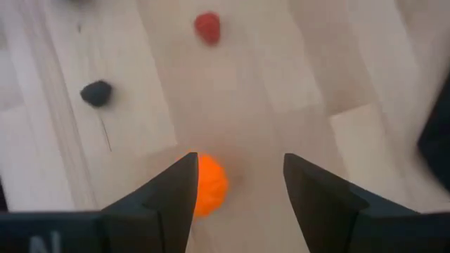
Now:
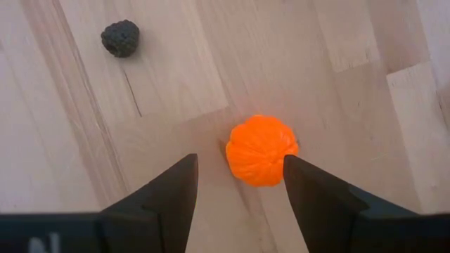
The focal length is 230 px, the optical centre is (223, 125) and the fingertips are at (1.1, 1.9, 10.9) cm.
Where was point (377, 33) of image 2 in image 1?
[319, 79]
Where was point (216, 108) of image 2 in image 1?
[169, 146]
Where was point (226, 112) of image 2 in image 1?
[175, 149]
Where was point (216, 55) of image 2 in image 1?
[169, 104]
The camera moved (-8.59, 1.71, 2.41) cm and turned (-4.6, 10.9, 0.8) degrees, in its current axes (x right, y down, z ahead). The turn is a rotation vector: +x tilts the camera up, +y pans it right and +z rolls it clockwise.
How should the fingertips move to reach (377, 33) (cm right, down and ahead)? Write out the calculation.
Same point in image 1: (319, 79)
Lens distortion: small
Without the rotation = (319, 79) rotated by (4.6, -10.9, -0.8) degrees = (271, 62)
Disparity in x = 271 - 377 = -106 px
Pixels from centre = 271 - 223 = 48 px
Depth = (focal length * move right - pixels from centre * move ahead) / disparity = (230 * (-8.59) - 48 * 2.41) / (-106) = (-1975.7 - 115.68) / (-106) = -2091.38 / (-106) = 19.7 cm
Right of the camera ≈ 13.4 cm
Down from the camera ≈ -8.0 cm
From the fingertips = (right, down, depth) - fingertips = (13.4, -8.0, 19.7) - (1.1, 1.9, 10.9) = (12.3, -9.9, 8.8) cm
Would the fingertips close on that exact spot? no
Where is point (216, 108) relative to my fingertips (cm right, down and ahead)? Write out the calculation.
Same point in image 1: (169, 146)
Lens distortion: small
Without the rotation = (169, 146) rotated by (4.6, -10.9, -0.8) degrees = (121, 129)
Disparity in x = 121 - 216 = -95 px
Pixels from centre = 121 - 223 = -102 px
Depth = (focal length * move right - pixels from centre * move ahead) / disparity = (230 * (-8.59) - (-102) * 2.41) / (-95) = (-1975.7 - (-245.82)) / (-95) = -1729.88 / (-95) = 18.2 cm
Right of the camera = (x - centre x) * depth / focal length = (216 - 223) * 18.2 / 230 = -0.6 cm
Down from the camera = (y - centre y) * depth / focal length = (108 - 125) * 18.2 / 230 = -1.3 cm
From the fingertips = (right, down, depth) - fingertips = (-0.6, -1.3, 18.2) - (1.1, 1.9, 10.9) = (-1.7, -3.2, 7.3) cm
Would the fingertips close on that exact spot? no
